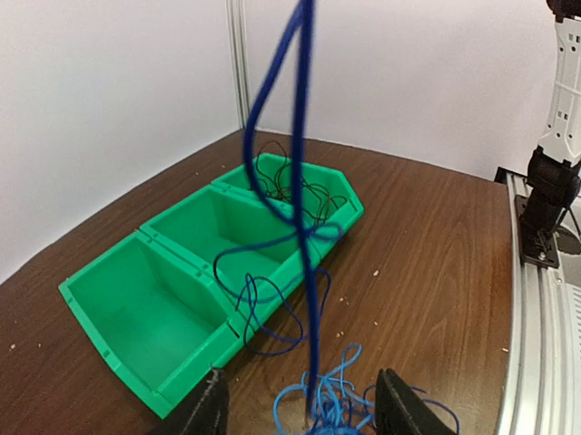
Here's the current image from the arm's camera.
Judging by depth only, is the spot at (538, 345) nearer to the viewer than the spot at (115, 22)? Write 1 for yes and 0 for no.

1

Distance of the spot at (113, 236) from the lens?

45.5 cm

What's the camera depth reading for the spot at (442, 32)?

48.4 cm

